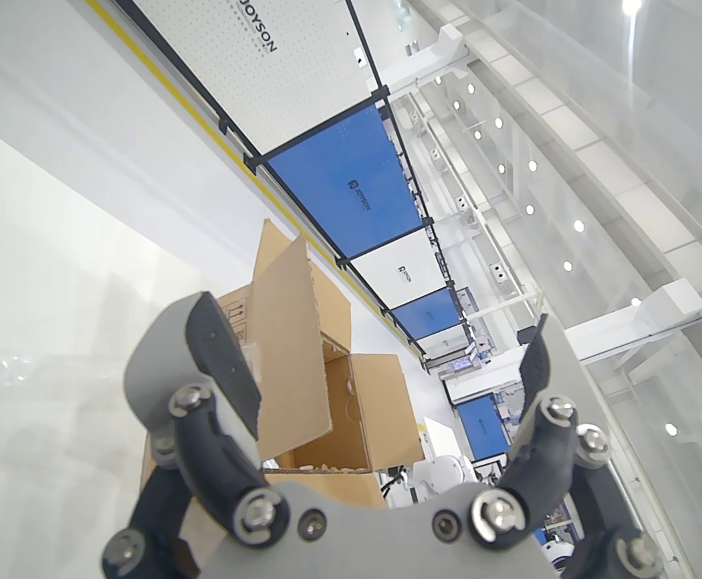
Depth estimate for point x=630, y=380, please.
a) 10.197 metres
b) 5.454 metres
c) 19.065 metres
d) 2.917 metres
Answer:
b) 5.454 metres
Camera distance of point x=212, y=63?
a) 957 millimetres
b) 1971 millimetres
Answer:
b) 1971 millimetres
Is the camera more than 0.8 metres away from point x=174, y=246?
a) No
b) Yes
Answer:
b) Yes
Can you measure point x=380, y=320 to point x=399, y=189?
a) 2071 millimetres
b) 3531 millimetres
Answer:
a) 2071 millimetres
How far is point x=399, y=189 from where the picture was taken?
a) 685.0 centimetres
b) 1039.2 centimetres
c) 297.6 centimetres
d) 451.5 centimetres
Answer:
c) 297.6 centimetres
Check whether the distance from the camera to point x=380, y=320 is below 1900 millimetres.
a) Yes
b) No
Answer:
b) No
